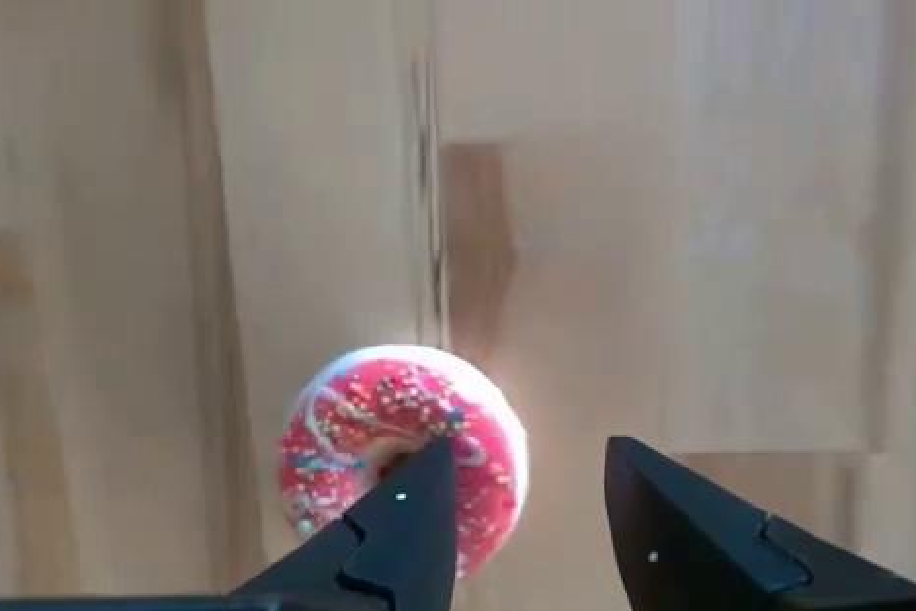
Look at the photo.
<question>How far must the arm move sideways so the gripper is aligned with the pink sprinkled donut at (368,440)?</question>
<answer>left 2.9 cm</answer>
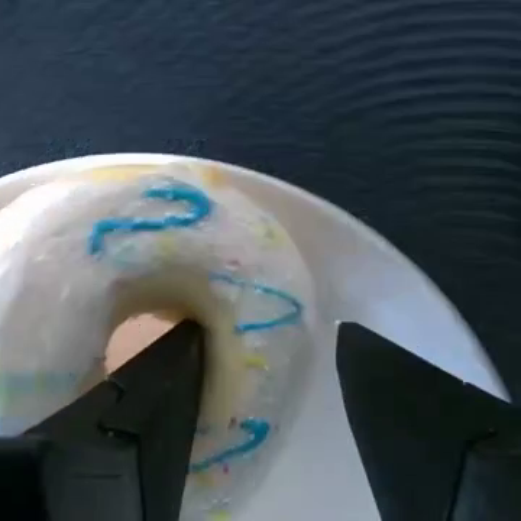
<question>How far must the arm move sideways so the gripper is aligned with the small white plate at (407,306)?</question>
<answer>right 3.7 cm</answer>
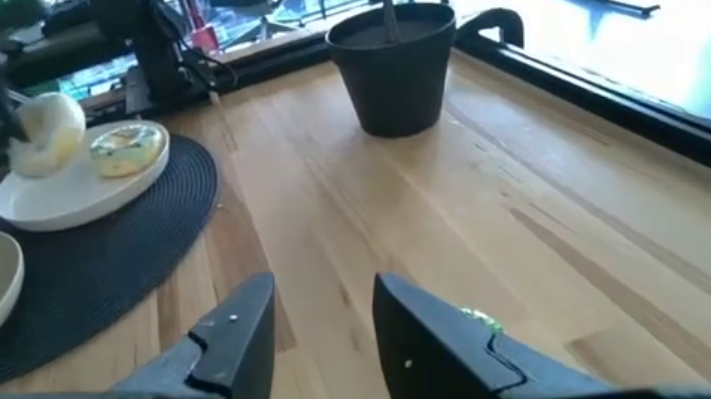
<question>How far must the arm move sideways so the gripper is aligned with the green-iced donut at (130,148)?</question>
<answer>left 17.4 cm</answer>
